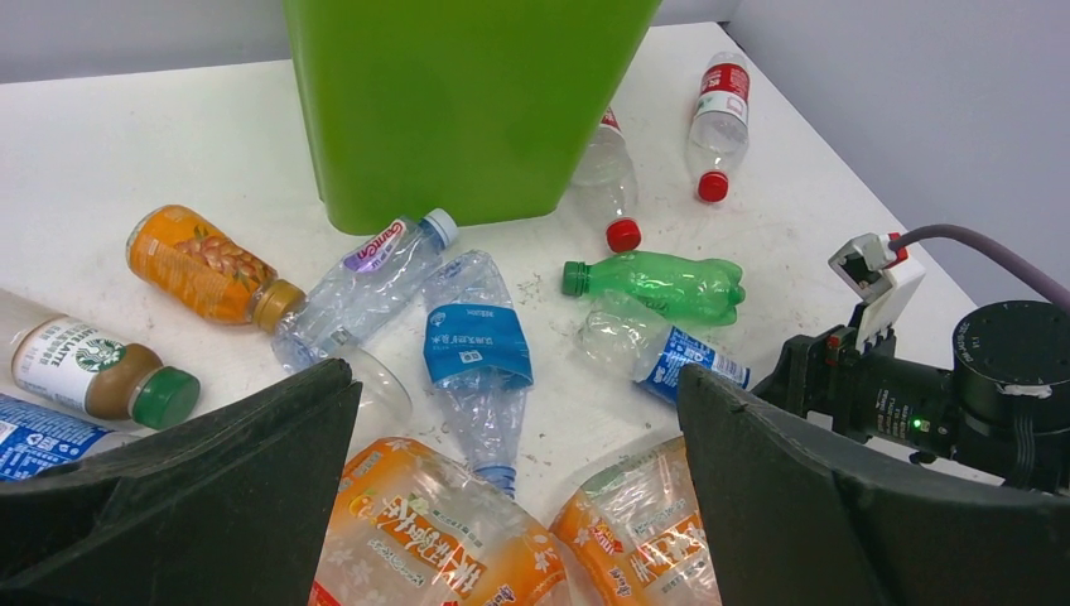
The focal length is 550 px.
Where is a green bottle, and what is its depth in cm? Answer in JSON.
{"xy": [689, 289], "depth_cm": 47.5}
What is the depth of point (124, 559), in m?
0.066
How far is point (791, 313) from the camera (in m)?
0.568
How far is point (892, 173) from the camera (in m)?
0.731
